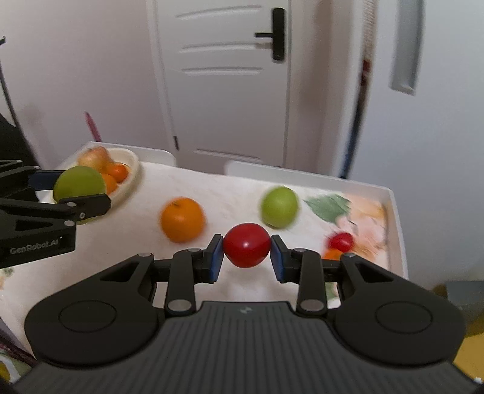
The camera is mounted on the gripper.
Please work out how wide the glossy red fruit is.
1 in

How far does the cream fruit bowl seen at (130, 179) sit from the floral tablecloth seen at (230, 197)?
7 in

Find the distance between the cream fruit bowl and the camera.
14 in

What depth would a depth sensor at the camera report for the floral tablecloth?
14 in

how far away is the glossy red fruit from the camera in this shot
5 in

